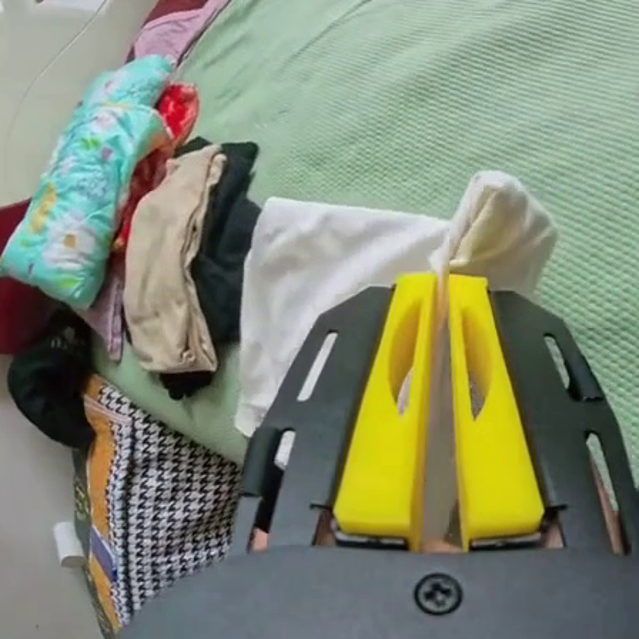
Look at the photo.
Work out how far the surface at (511, 160) is from the surface at (512, 126). I need it in inches.
=> 1.6
Work out how far the surface at (150, 545) is from the surface at (186, 139). I need it in inches.
=> 39.3
Work out how far the surface at (576, 313) is from the surface at (632, 303). I need it in inches.
=> 1.9
What distance separates the surface at (150, 545) from the camera? I need it in inches.
=> 37.5
Find out if the surface at (632, 303) is farther than 25 inches from the camera
=> Nope
What depth does the camera see the surface at (511, 160) at? I need it in inches.
=> 13.5
Determine whether the surface at (375, 619) is positioned at a distance of less than 2.6 inches from the camera.
=> Yep
